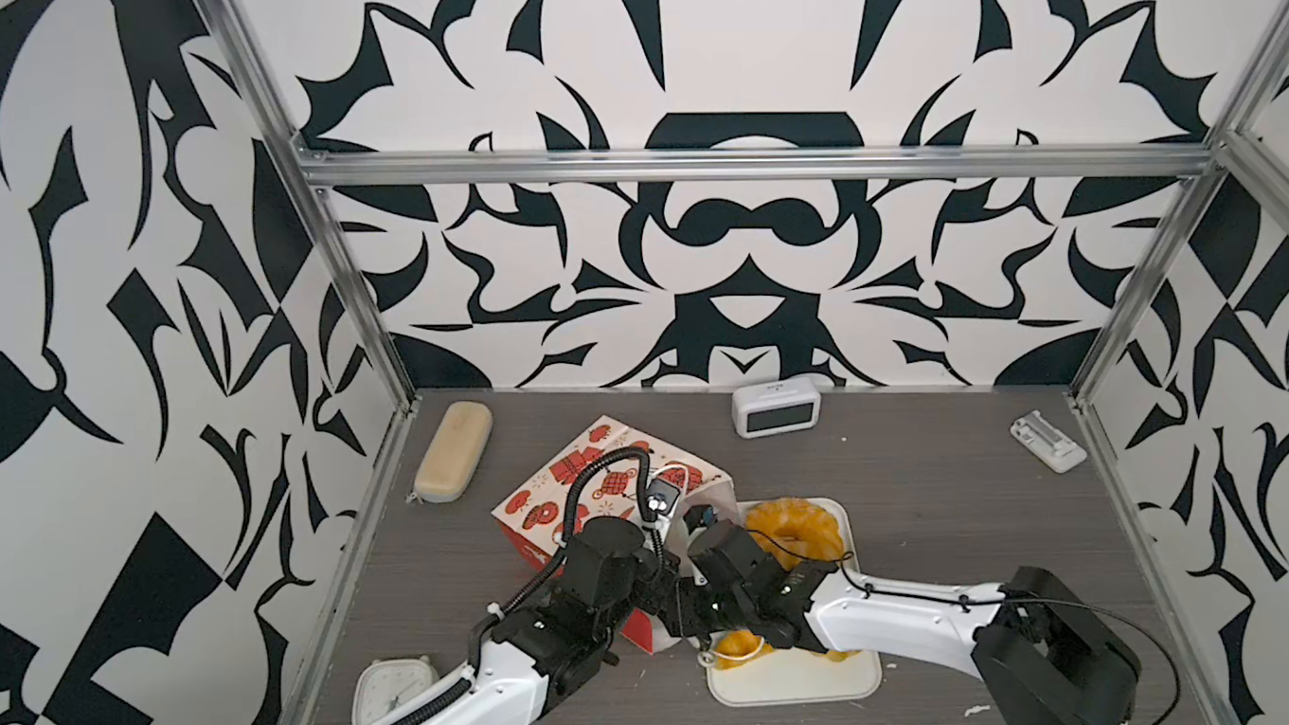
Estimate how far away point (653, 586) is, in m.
0.757
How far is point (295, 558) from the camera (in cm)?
95.7
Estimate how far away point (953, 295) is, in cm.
114.2
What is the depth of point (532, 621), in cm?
62.1
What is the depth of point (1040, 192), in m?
1.006
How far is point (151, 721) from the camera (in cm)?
71.9
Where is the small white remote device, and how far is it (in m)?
(1054, 447), 1.135 m
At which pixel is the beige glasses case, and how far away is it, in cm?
(456, 447), 110.8 cm
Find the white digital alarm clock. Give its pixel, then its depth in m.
(794, 407), 1.128 m
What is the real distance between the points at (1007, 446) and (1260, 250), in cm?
41.5
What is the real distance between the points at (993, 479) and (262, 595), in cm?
103.5
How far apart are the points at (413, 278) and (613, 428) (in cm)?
40.7
